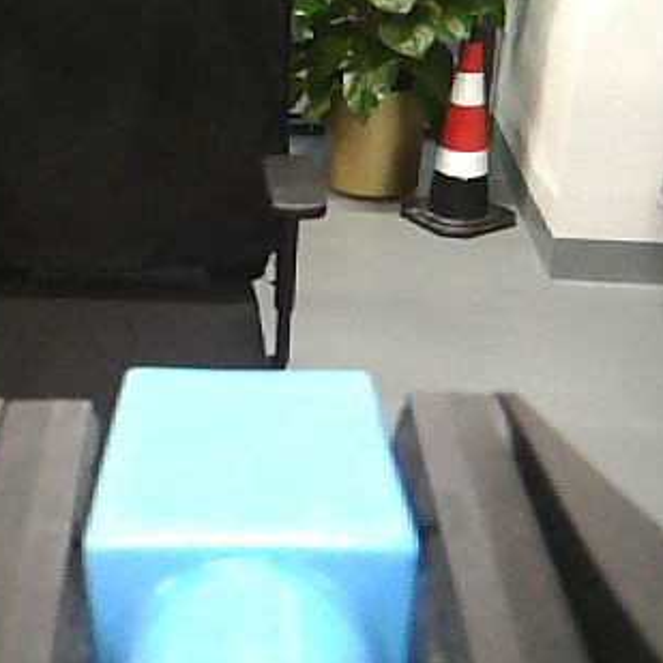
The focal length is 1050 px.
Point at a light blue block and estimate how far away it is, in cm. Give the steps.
Position in the image: (245, 533)
Edge pixels: (82, 552), (417, 552)
Span in the image = 417 - 82 = 335 px
Actual span: about 2.7 cm
Distance = focal length * actual span / span in the image = 1050 * 2.7 / 335 = 8.5 cm
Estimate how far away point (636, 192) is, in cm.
248.2
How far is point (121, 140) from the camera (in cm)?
153.2
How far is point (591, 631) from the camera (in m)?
0.08
